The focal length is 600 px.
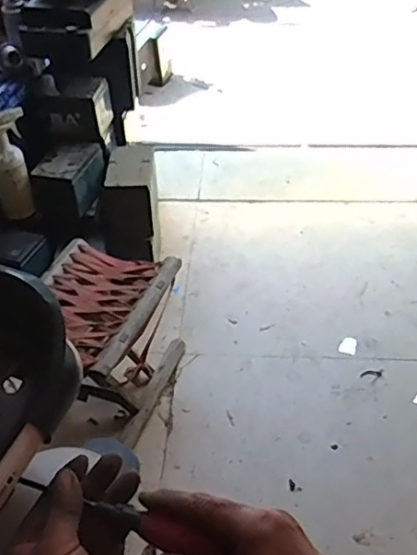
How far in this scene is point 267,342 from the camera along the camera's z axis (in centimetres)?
123.9

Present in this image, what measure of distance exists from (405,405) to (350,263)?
405 mm

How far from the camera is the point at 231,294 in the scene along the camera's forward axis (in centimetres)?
135.1

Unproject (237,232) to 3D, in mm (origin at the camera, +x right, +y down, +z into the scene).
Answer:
(72, -113, 1528)

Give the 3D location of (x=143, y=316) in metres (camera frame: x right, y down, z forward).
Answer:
(-0.109, 0.065, 0.992)

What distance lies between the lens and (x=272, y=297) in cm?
134.3

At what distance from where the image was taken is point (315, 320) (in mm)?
1281

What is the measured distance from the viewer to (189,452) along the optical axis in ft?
3.414

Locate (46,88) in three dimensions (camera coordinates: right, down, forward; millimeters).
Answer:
(-334, -387, 1259)

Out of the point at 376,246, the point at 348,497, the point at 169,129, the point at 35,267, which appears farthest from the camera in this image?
the point at 169,129

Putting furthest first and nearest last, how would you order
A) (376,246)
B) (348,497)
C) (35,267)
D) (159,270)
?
(376,246)
(35,267)
(159,270)
(348,497)

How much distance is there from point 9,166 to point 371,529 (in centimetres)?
93.8

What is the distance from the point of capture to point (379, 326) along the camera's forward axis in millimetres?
1258

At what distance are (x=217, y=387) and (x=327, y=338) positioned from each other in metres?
0.258

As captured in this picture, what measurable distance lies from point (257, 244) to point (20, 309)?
1.061m

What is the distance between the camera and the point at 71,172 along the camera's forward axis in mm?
1226

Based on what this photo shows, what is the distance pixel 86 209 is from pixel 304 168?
71.1 centimetres

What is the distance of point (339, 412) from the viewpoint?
3.610 feet

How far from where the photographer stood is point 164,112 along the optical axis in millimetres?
2127

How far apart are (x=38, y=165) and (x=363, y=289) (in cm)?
74.9

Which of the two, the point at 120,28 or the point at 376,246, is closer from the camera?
the point at 120,28

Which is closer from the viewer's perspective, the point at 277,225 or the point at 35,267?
the point at 35,267

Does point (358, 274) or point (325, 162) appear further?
point (325, 162)
